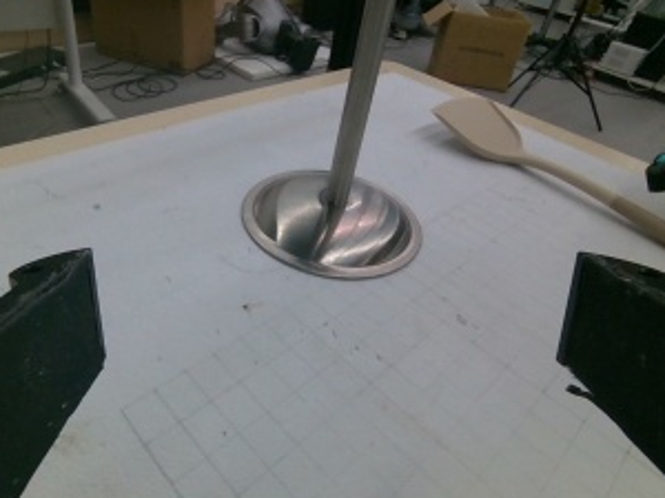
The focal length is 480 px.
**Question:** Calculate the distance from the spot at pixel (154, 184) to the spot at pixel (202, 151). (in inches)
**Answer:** About 3.0 inches

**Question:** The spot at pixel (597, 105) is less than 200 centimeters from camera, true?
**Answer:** No

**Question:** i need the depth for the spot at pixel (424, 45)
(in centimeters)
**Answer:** About 326.4 centimeters

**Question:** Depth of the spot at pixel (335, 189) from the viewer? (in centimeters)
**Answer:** About 39.3 centimeters

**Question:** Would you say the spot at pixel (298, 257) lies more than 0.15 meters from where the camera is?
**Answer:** Yes

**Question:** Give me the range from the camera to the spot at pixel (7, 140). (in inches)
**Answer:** About 61.2 inches

